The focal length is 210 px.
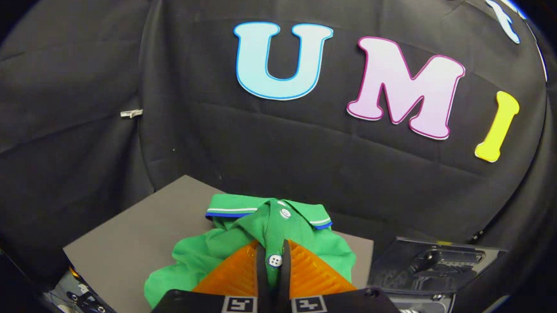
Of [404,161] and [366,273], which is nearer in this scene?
[366,273]

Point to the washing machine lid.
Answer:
(437,263)

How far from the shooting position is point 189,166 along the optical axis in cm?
91.5

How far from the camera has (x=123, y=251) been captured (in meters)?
0.200

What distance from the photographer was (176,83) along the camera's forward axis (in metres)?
0.733

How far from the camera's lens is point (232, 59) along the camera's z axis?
0.626 m

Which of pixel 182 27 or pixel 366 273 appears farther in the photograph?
pixel 182 27

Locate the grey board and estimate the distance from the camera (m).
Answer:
(131, 243), 0.218 m

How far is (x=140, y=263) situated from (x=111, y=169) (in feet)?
2.548

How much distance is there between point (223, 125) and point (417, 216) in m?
0.884

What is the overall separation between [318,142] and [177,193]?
478mm

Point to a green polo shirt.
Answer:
(271, 231)

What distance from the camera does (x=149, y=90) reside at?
0.738 meters

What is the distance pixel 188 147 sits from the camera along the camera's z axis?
86.2 cm

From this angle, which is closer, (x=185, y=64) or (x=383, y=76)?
(x=383, y=76)

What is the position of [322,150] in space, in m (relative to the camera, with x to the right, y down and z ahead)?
(0.148, -0.023, 0.678)

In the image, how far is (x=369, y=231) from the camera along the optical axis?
761 mm

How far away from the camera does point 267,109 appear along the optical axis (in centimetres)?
67.3

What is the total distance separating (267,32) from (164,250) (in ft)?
2.315

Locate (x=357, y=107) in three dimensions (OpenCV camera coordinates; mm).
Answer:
(241, -170, 581)
